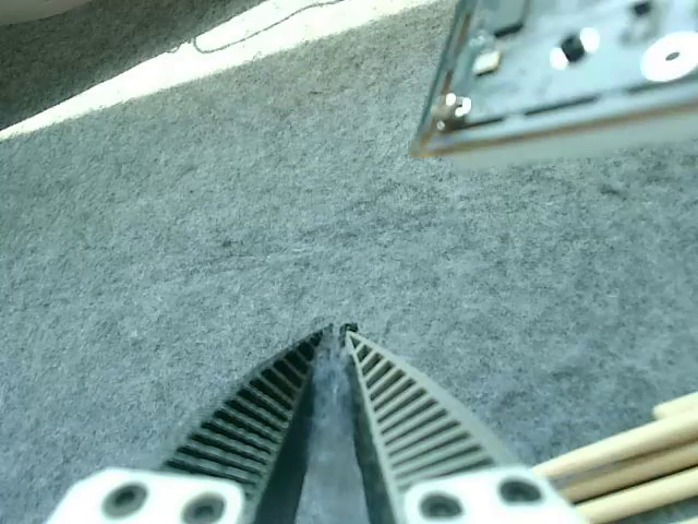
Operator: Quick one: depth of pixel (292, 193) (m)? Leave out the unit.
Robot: 0.24
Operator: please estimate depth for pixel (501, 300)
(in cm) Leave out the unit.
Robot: 18
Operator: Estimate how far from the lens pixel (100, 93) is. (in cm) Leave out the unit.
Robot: 36
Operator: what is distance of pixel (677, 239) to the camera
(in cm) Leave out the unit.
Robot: 16
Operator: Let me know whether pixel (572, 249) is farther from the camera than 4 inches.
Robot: yes
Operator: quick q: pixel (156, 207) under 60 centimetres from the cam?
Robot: yes
